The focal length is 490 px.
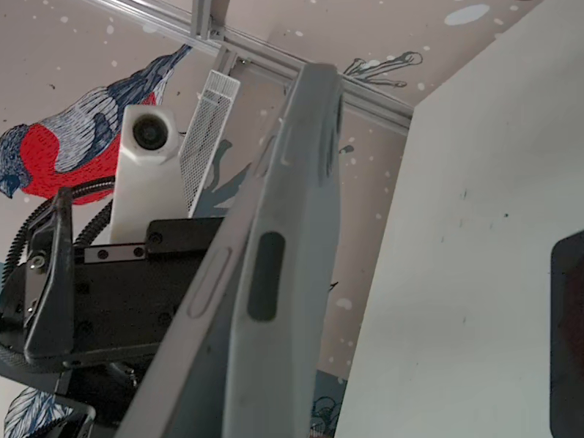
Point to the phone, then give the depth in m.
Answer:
[170, 369], 0.089 m

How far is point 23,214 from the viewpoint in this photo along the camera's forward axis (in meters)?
0.782

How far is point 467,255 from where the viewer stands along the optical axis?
1.892 ft

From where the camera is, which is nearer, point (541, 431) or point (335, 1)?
point (541, 431)

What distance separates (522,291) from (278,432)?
0.449 meters

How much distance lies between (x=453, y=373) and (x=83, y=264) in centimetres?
40.6

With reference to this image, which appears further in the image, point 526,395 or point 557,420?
point 526,395

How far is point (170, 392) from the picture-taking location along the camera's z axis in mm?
85

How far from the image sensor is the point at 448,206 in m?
0.663

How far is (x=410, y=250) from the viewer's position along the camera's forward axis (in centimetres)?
72.6

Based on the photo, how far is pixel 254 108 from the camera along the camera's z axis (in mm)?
901

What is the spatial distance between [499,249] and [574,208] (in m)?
0.095

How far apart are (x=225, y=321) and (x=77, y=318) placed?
0.579ft

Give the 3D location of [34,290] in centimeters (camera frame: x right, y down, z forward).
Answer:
(-13.0, 3.3, 24.1)

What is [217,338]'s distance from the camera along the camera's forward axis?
0.322 feet

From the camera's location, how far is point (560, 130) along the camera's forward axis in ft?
1.608

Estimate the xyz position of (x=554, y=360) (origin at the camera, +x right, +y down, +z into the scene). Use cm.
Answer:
(19.9, 10.0, 40.1)

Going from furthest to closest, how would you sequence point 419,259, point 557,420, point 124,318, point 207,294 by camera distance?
point 419,259 > point 557,420 > point 124,318 > point 207,294
